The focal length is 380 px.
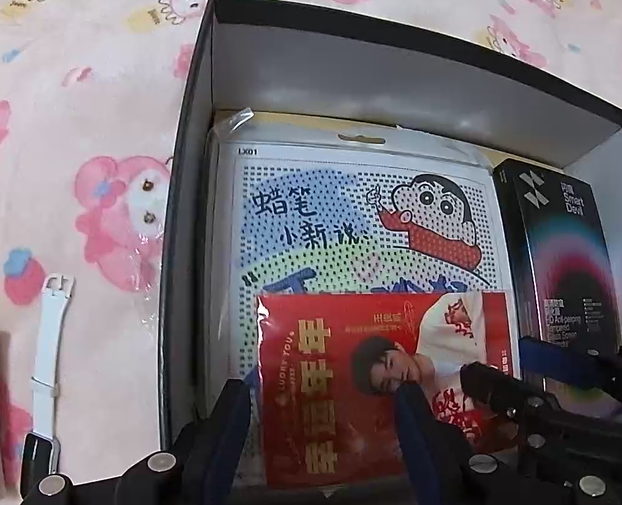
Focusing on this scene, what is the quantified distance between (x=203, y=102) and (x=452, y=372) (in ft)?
0.58

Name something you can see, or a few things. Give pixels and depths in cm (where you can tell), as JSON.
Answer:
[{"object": "red card packet", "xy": [359, 385], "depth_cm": 16.5}, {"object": "white watch strap", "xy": [47, 360], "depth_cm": 16.6}, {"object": "cartoon bead sheet", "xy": [352, 223], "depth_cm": 19.0}, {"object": "black box", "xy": [190, 235]}, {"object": "pink bedspread", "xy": [9, 73]}]

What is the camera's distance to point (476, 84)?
0.640 feet

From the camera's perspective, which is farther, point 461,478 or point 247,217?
point 247,217

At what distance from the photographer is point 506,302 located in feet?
0.64

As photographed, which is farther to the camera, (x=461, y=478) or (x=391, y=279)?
(x=391, y=279)

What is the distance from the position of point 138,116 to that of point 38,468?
8.59 inches

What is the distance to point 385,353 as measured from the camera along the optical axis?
172 millimetres

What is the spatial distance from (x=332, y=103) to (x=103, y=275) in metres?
0.16

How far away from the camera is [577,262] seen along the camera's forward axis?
21.9 cm

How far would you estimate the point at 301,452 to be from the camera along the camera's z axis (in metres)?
0.15

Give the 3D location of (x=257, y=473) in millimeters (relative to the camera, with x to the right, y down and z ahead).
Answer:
(-24, 95, 146)

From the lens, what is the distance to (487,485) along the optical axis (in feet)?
0.20

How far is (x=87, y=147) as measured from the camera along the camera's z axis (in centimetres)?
20.4

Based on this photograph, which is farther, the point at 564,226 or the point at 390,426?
the point at 564,226

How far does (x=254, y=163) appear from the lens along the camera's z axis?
191 millimetres

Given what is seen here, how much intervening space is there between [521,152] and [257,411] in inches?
10.16

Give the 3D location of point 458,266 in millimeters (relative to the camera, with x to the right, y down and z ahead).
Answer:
(79, 6, 195)
